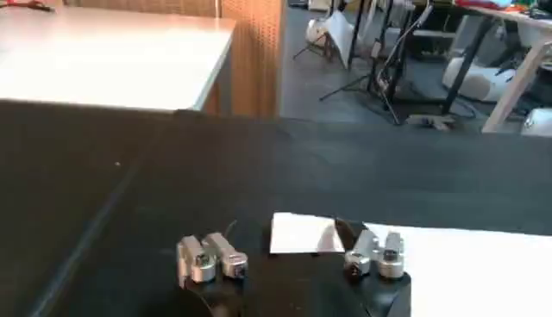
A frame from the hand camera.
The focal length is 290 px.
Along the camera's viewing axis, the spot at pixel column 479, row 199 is 10.9 inches out.
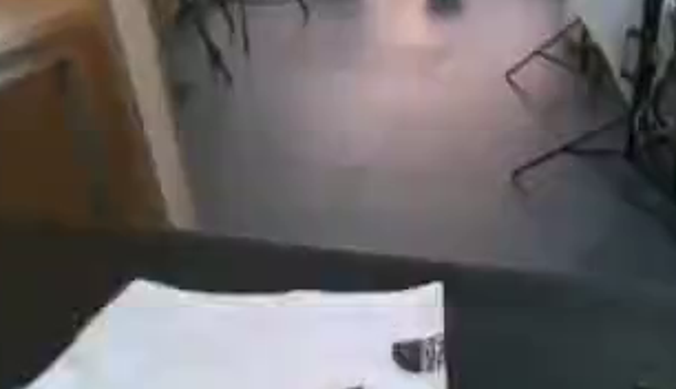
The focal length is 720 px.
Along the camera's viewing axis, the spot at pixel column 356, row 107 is 122.9 inches out.
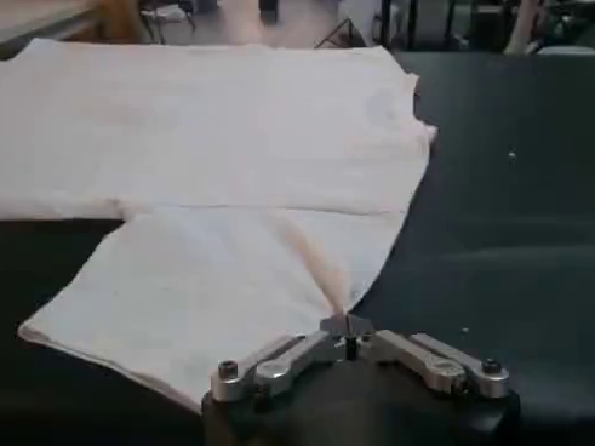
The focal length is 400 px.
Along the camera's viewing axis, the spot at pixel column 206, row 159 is 13.8 inches out.
